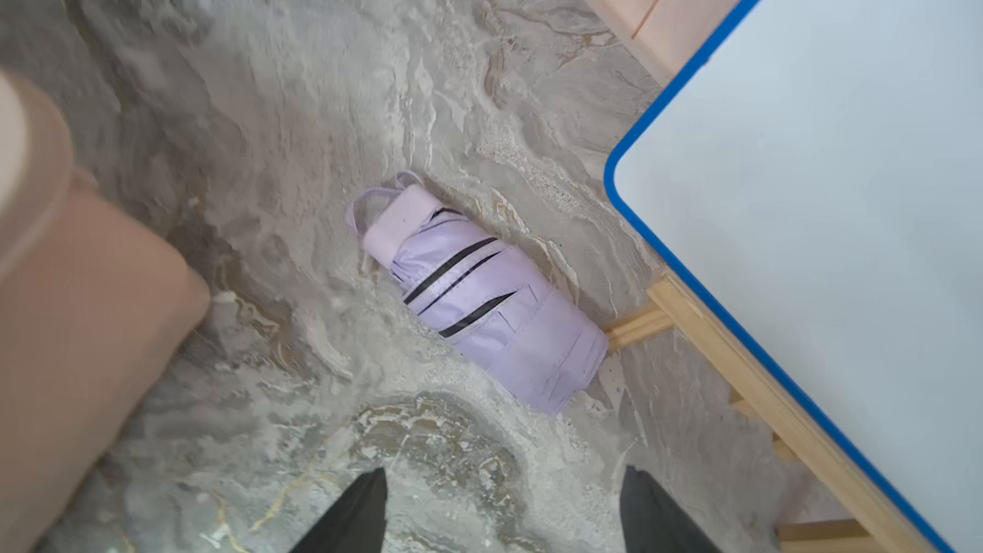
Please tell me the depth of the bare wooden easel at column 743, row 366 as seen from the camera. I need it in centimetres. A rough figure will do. 18
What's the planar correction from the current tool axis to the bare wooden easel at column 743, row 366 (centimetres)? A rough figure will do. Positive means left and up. -12, -3
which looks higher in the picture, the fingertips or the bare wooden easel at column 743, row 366 the bare wooden easel at column 743, row 366
